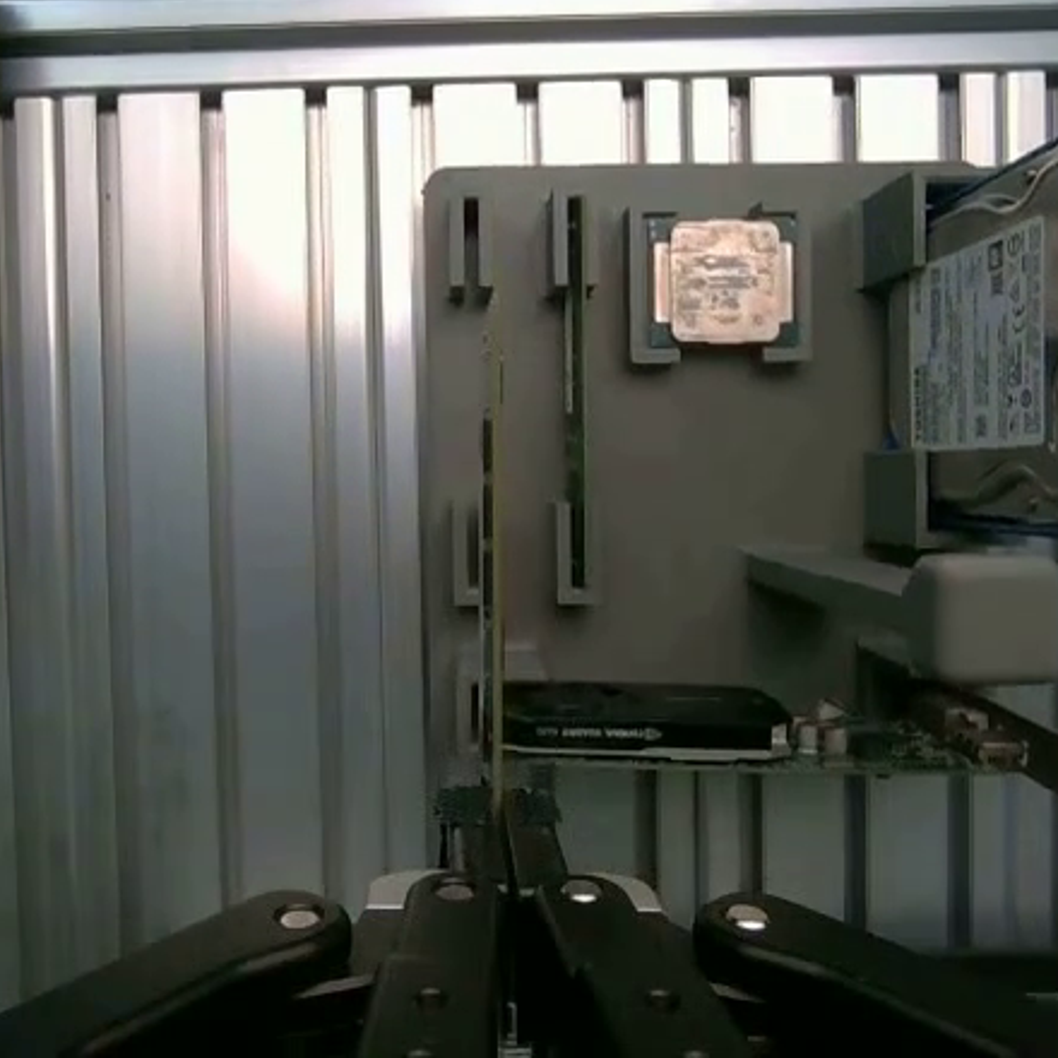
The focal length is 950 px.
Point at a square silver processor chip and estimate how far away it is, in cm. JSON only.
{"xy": [724, 270], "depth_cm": 33.4}
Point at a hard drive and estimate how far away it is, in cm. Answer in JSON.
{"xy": [1047, 335], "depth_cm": 24.9}
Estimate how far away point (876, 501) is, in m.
0.338
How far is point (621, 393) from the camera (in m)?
0.347
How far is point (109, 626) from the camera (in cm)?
35.9
